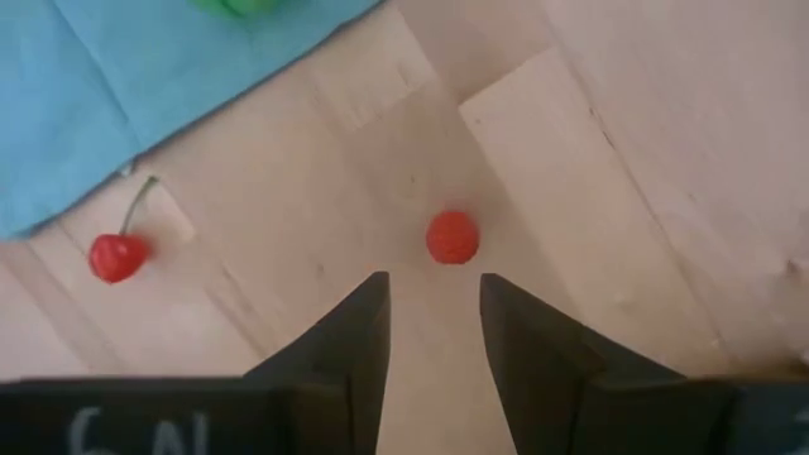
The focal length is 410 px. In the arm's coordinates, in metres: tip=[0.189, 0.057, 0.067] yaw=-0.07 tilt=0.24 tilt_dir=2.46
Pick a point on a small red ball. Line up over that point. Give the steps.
Small red ball: pixel (453, 238)
Going straight down, the gripper lands at: (459, 234)
Gap right in the picture ~ -0.002 m
Gap up in the picture ~ -0.002 m
Picture right, in the arm's axes = (cos(yaw), sin(yaw)) = (cos(-0.07), sin(-0.07)) = (0.998, -0.070)
Picture up, in the arm's axes = (-sin(yaw), cos(yaw)) = (0.070, 0.998)
Move = gap right * picture right + gap up * picture up = -0.002 * (0.998, -0.070) + (-0.002) * (0.070, 0.998) = (-0.002, -0.002) m
Target = tip + move = (0.189, 0.057) + (-0.002, -0.002) = (0.187, 0.055) m
Length of the move = sqrt((-0.002)**2 + (-0.002)**2) = 0.003 m
Lined up before the move (within 0.02 m)? 0.003 < 0.02, so yes
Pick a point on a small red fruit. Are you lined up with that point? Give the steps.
Small red fruit: pixel (119, 250)
Going straight down, the gripper lands at: (459, 234)
Gap right in the picture ~ -0.168 m
Gap up in the picture ~ -0.016 m
Picture right, in the arm's axes = (cos(yaw), sin(yaw)) = (cos(-0.07), sin(-0.07)) = (0.998, -0.070)
Picture up, in the arm's axes = (-sin(yaw), cos(yaw)) = (0.070, 0.998)
Move = gap right * picture right + gap up * picture up = -0.168 * (0.998, -0.070) + (-0.016) * (0.070, 0.998) = (-0.169, -0.004) m
Target = tip + move = (0.189, 0.057) + (-0.169, -0.004) = (0.020, 0.053) m
Length of the move = sqrt((-0.169)**2 + (-0.004)**2) = 0.169 m
Lined up (within 0.02 m)? 0.169 >= 0.02, so no
